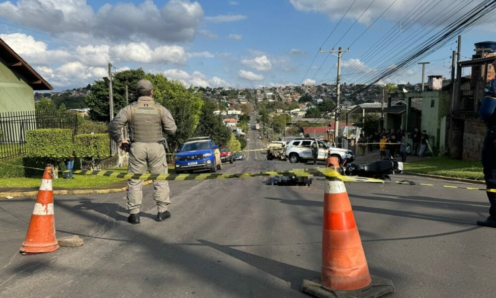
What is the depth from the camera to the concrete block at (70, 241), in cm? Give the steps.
Opposite edges: (57, 242), (83, 240)
Actual size across the line of sight ≈ 32.7 cm
Size in pixels = √((83 - 57)² + (242 - 240)²) = 26 px
Focal length ≈ 380 px
Distance = focal length × actual size / size in pixels = 380 × 32.7 / 26 = 477.9 cm
